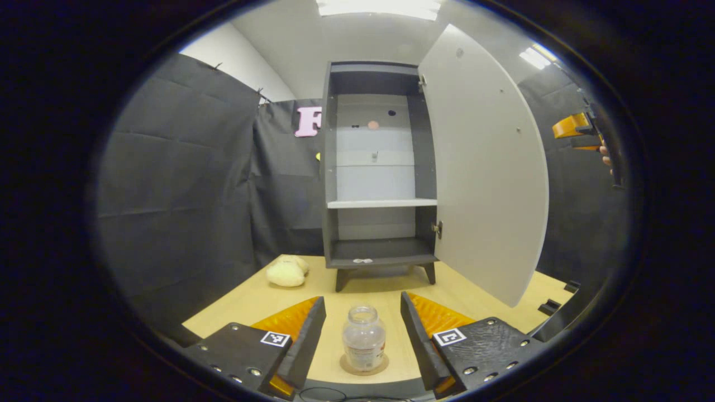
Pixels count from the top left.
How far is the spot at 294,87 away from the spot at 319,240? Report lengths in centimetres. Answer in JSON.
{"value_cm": 349.7}
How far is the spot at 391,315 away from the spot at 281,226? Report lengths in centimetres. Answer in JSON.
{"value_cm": 95.7}
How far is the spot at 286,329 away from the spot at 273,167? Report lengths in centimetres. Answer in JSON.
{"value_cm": 129.4}
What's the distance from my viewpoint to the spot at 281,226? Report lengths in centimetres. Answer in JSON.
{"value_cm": 112.8}
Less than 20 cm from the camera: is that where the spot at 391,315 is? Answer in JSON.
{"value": false}
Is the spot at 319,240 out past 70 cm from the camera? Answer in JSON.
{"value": true}
